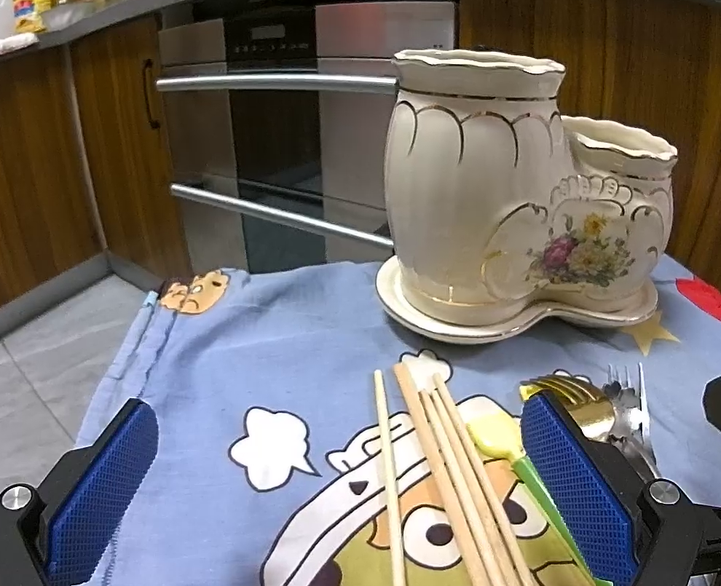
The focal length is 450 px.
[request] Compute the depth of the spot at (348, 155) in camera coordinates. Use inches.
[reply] 23.7 in
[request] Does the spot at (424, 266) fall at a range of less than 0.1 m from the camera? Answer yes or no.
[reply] No
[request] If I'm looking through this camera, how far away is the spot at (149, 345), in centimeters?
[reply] 23.1 cm
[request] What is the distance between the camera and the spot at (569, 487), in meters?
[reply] 0.088 m
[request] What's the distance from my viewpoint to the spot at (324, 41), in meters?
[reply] 0.531 m
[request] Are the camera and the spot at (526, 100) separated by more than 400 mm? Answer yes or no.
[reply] No
